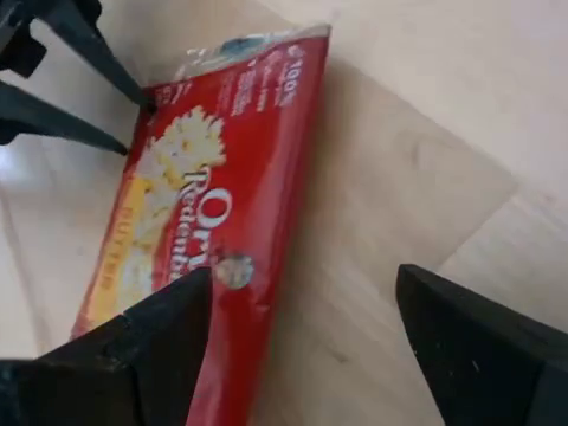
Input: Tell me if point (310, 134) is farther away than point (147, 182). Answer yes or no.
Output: No.
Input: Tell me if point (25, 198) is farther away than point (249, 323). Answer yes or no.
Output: Yes.
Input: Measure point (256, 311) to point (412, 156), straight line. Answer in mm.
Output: They're about 66 mm apart.
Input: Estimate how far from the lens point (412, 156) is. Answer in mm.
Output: Looks like 115 mm.
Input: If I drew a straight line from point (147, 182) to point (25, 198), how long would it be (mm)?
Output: 110 mm or so.
